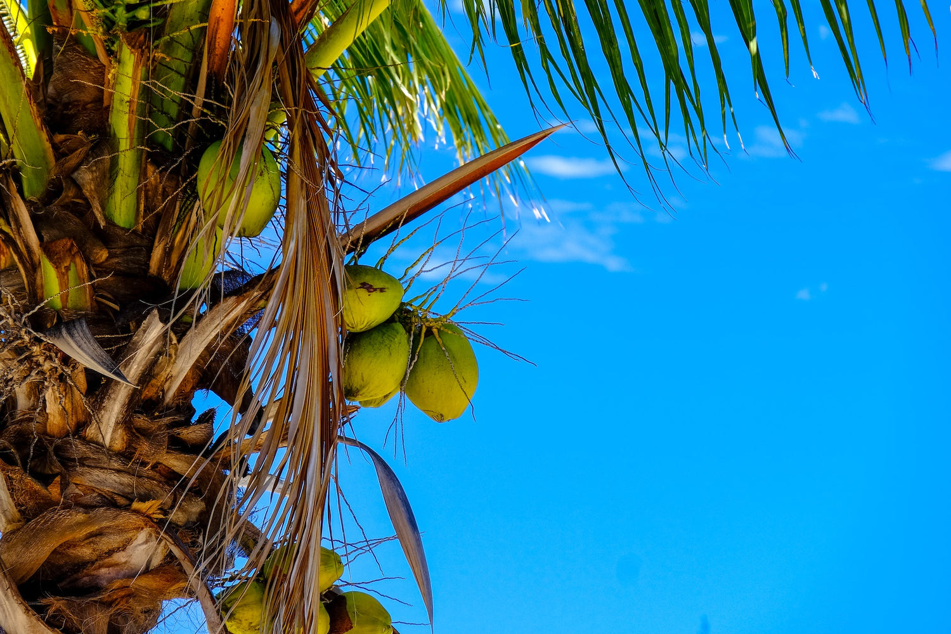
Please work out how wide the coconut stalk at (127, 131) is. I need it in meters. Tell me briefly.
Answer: Approximately 0.07 meters.
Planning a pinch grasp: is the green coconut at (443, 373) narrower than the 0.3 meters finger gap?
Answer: Yes
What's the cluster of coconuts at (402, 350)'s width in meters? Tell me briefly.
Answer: Maybe 0.40 meters.
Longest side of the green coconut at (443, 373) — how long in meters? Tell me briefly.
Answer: Maybe 0.25 meters.
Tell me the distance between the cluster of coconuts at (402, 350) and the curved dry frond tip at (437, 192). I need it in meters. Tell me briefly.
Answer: Just about 0.42 meters.
